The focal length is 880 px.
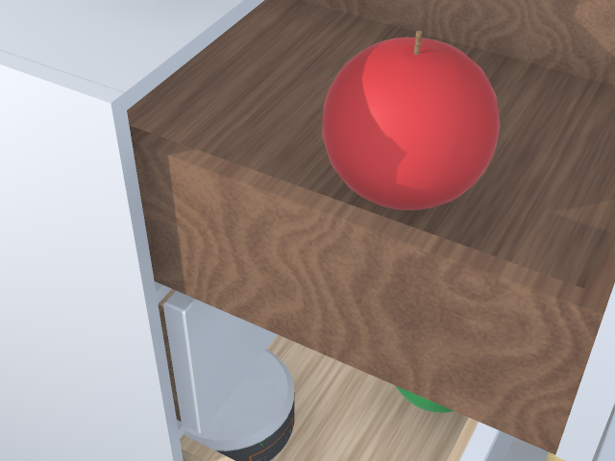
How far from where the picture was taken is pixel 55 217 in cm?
36.8

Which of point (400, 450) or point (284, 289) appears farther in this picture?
point (400, 450)

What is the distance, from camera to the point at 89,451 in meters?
0.502

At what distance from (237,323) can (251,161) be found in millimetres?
81

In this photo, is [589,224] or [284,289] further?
[589,224]

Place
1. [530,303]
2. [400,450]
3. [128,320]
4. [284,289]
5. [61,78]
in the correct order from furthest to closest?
[400,450] > [128,320] > [284,289] > [61,78] > [530,303]

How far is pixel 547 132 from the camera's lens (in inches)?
18.22

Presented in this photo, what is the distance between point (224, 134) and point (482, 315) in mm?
209

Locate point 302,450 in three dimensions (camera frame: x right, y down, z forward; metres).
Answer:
(-0.003, 0.139, 0.554)

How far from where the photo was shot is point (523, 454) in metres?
0.672

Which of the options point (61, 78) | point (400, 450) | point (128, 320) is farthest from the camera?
point (400, 450)

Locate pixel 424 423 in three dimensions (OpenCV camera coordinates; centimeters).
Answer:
(7.6, 12.5, 57.1)

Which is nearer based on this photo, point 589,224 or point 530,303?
point 530,303

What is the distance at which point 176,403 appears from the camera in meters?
0.442

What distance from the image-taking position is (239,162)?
1.451 feet

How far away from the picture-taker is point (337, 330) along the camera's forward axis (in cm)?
34.0

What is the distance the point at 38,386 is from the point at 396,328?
246 mm

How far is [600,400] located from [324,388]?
0.318 m

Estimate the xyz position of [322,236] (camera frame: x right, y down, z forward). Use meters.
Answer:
(0.005, 0.002, 0.312)

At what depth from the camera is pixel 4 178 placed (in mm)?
370

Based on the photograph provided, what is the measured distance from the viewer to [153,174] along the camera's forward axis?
33.9 cm

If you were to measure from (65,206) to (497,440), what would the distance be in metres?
0.256

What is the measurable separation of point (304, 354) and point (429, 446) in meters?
0.109
